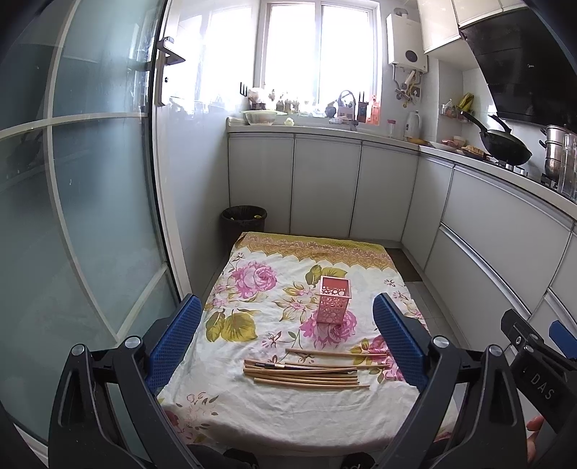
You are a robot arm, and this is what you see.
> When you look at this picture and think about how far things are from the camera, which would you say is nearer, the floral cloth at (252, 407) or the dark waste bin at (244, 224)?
The floral cloth
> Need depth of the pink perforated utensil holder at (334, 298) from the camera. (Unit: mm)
503 millimeters
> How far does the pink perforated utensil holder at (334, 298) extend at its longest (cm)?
12.6 centimeters
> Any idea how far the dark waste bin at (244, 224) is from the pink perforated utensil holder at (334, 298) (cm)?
73.9 centimeters
